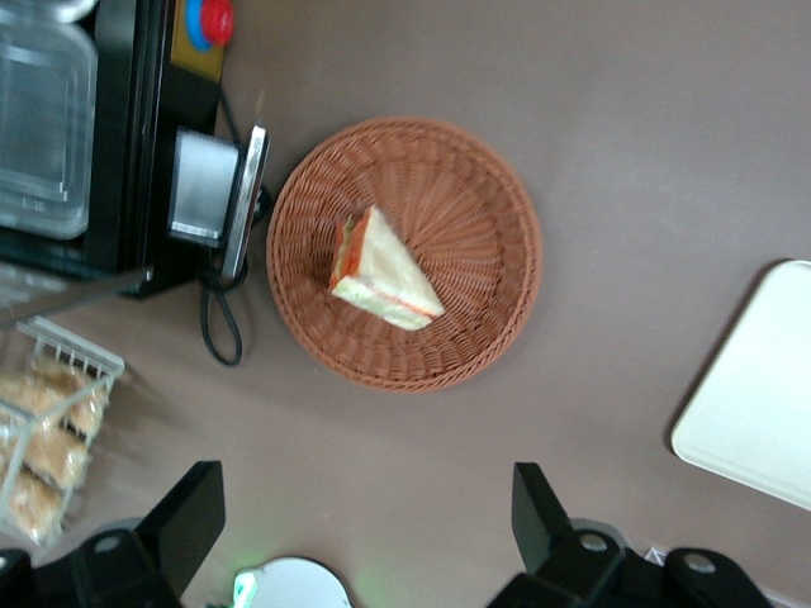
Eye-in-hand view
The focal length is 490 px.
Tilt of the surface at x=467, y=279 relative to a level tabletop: 4 degrees
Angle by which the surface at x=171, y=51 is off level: 89 degrees
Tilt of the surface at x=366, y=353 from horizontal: 48 degrees
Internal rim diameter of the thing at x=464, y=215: 27 cm
